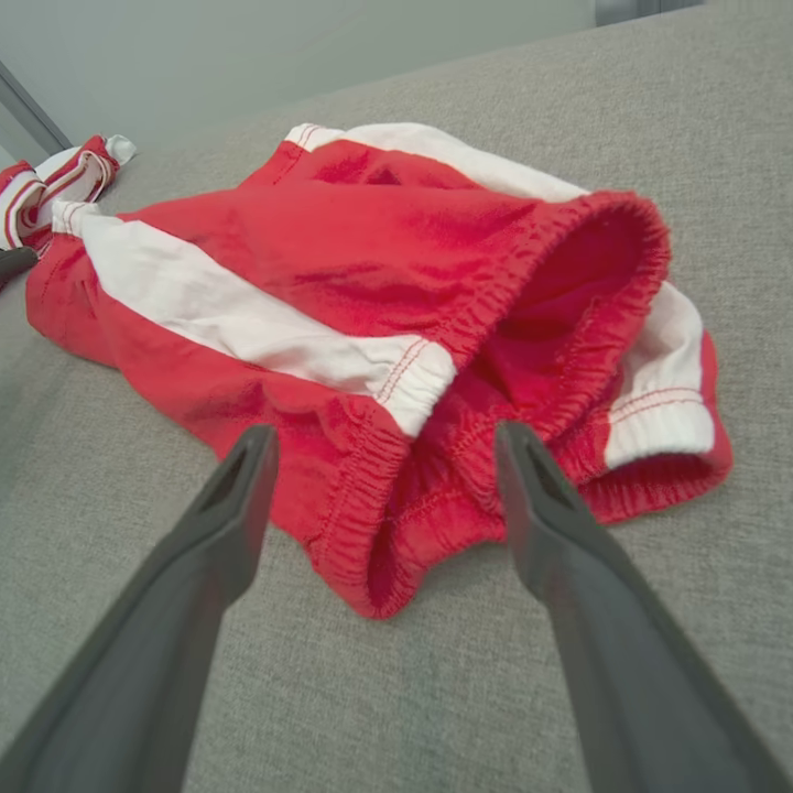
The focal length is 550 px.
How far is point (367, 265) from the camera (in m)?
0.170
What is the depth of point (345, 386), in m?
0.169
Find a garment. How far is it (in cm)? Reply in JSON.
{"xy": [403, 295], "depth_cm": 16.4}
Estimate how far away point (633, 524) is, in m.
0.145
